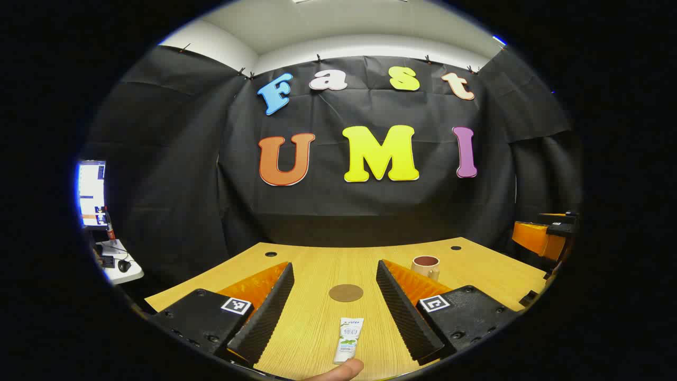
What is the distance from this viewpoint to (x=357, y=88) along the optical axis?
0.73m

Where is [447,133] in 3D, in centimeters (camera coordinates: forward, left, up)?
(67.1, -56.2, 35.0)

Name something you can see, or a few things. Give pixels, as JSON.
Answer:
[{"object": "wooden desk", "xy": [476, 264]}, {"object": "small white table", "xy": [124, 270]}, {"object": "lit monitor", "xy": [91, 193]}]

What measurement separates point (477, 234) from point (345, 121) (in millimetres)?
965

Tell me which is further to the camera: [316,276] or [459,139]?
[459,139]

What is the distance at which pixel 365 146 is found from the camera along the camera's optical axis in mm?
718

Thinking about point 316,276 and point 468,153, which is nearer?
point 316,276

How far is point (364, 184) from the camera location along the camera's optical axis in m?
0.72

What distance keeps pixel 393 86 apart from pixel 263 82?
78.2cm

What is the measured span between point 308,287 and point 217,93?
1092mm

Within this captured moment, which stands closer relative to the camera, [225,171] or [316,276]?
[316,276]

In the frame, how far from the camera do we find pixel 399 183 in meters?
0.71

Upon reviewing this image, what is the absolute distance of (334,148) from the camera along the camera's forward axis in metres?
0.74

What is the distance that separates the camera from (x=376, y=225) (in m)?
0.72

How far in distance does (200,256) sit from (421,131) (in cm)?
123.7

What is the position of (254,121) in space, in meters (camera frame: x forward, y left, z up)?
(0.747, 0.437, 0.441)

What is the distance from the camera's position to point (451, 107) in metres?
0.66

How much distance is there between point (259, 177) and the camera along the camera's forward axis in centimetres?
74.6
